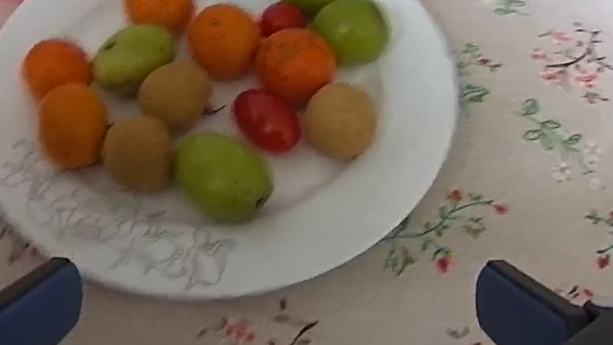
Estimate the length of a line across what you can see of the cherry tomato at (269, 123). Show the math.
Physical size ~ 3.1 cm
Edge pixels: (239, 94), (293, 147)
Apparent size = sqrt((293 - 239)**2 + (147 - 94)**2) = 76 px
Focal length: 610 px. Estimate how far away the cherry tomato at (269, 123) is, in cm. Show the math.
Distance from the camera = focal length * physical size / apparent size = 610 * 3.1 / 76 = 24.9 cm
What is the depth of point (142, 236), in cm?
20.8
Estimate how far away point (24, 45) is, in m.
0.265
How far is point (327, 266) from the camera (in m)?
0.199
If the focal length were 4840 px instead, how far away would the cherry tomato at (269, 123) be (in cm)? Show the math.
Distance from the camera = focal length * physical size / apparent size = 4840 * 3.1 / 76 = 197.4 cm
